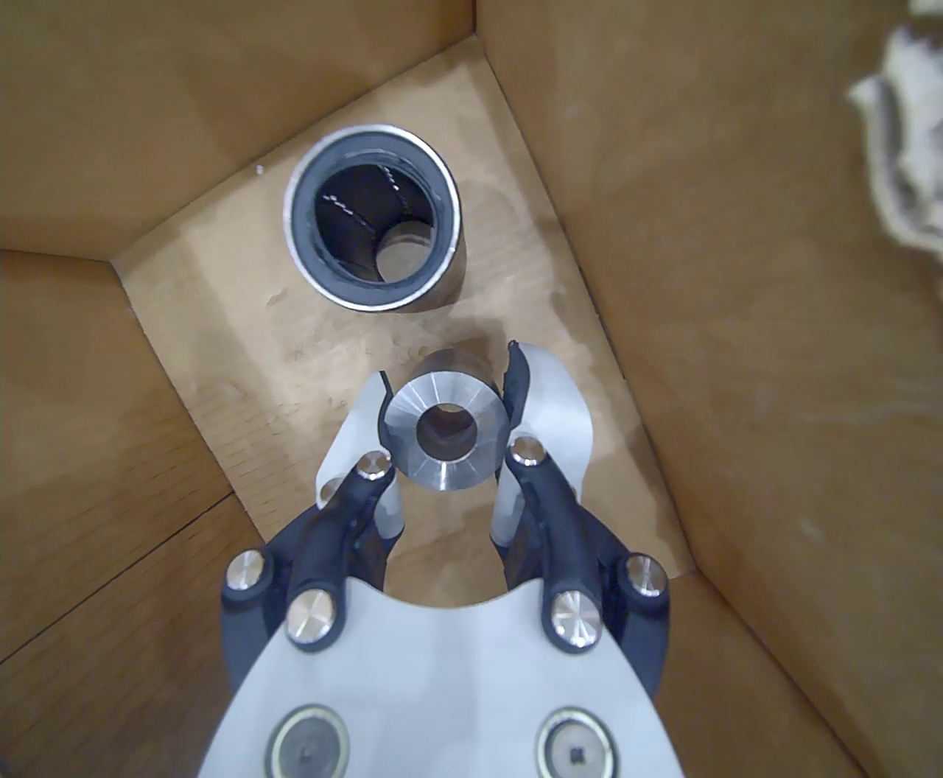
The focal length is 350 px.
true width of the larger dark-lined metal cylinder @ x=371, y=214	5 centimetres
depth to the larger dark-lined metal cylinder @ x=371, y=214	13 centimetres
